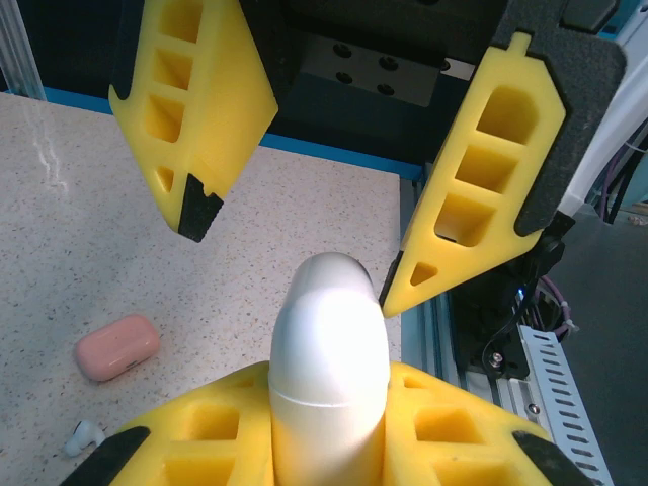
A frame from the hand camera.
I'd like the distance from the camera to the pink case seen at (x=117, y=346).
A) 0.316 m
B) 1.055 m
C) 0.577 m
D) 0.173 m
A) 0.316 m
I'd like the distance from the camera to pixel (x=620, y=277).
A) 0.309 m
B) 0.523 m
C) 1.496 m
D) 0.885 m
B) 0.523 m
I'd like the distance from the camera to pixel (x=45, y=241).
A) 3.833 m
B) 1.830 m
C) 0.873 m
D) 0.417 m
D) 0.417 m
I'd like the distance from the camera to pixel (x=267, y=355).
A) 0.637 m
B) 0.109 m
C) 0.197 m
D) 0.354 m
D) 0.354 m
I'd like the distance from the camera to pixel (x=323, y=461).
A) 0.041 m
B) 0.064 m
B) 0.064 m
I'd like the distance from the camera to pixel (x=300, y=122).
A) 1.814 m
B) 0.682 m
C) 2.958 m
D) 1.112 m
B) 0.682 m
